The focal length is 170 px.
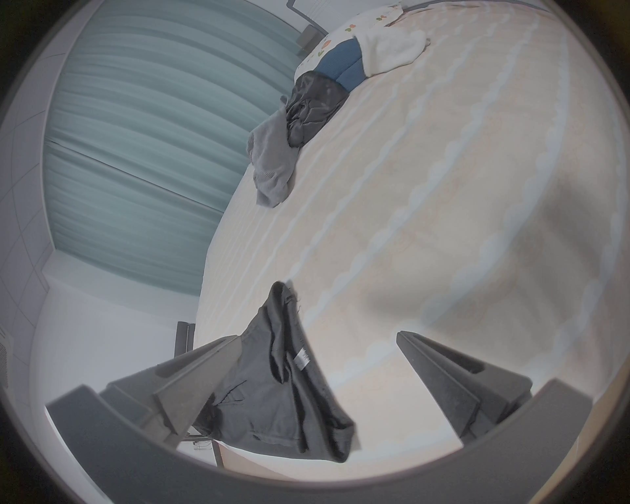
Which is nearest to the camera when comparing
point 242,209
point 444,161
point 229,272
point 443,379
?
point 443,379

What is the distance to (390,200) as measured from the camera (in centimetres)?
15.3

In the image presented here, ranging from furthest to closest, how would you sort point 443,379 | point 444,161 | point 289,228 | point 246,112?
point 246,112 → point 289,228 → point 444,161 → point 443,379

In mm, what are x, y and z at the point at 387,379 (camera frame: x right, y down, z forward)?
(56, 98, 106)

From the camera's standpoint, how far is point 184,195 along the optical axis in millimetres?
1302

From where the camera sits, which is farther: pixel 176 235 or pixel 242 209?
pixel 176 235

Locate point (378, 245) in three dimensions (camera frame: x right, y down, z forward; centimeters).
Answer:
(5.9, -0.6, 15.1)

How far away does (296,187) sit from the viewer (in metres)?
0.327

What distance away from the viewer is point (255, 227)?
447mm

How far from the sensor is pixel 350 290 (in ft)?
0.528

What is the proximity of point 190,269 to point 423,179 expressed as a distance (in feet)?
8.047

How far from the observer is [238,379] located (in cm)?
26.2

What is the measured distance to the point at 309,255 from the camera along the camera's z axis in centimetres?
22.9

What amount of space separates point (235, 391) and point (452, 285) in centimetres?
39.5

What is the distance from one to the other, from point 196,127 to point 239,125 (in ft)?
1.153

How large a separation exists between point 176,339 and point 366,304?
2.696 metres

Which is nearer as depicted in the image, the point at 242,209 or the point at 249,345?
the point at 249,345

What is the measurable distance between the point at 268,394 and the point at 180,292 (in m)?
2.764

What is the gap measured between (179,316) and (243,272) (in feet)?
7.948

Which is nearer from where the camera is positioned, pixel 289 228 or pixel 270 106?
pixel 289 228

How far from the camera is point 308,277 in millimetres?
217

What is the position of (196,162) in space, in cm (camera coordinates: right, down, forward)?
(-100.2, -75.8, 116.0)

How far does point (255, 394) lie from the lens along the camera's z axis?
21.1 centimetres
